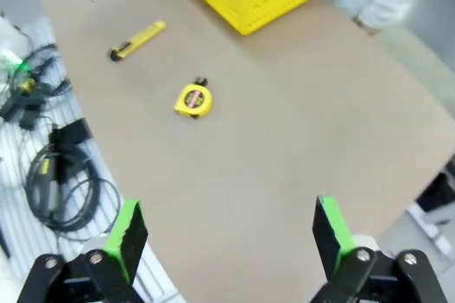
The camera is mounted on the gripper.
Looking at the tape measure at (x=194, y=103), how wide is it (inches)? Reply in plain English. Looks like 2.7 inches.
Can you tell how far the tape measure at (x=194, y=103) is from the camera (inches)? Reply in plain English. Somewhere near 23.5 inches.
